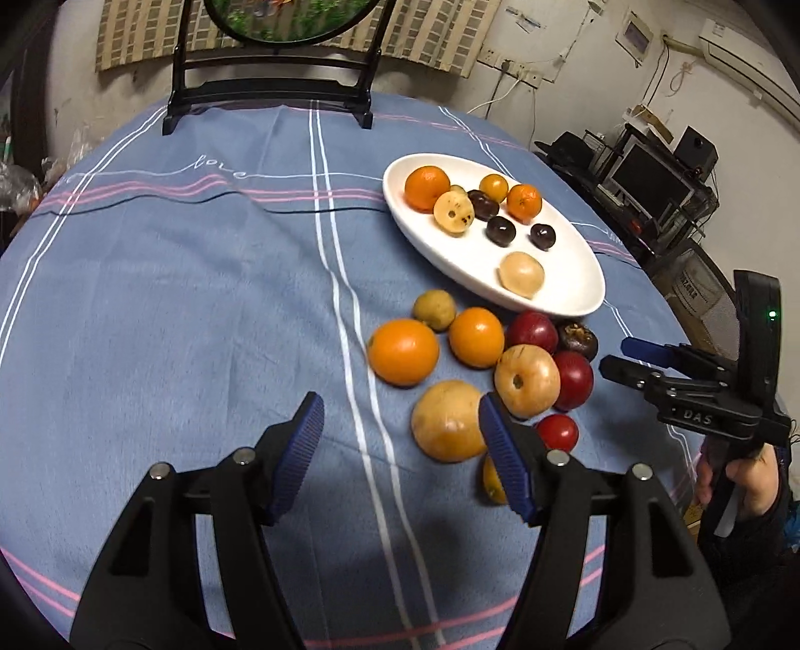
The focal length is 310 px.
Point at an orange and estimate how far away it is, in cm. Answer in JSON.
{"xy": [404, 348], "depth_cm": 15.8}
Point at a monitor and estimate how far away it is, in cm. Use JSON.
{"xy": [637, 165], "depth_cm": 105.7}
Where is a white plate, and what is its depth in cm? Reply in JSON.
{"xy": [573, 290], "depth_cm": 28.5}
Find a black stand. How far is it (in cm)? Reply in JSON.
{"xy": [354, 98], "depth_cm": 44.8}
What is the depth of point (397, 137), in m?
0.434
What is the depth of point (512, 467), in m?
0.078
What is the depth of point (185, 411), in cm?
12.5
